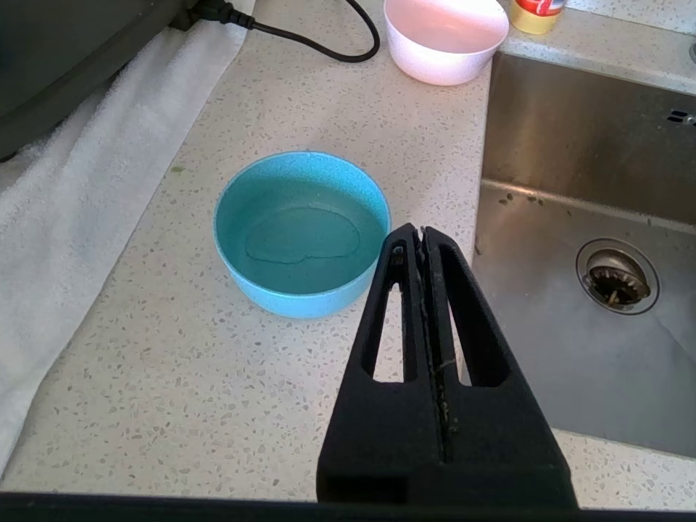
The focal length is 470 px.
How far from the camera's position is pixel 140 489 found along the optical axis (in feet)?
0.84

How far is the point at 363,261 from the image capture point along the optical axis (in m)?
0.35

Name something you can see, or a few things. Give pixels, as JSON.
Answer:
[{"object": "blue bowl", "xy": [301, 232]}]

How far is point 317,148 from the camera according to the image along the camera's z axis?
0.41m

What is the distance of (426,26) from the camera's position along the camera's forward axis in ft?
1.59

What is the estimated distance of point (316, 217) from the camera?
0.36 metres
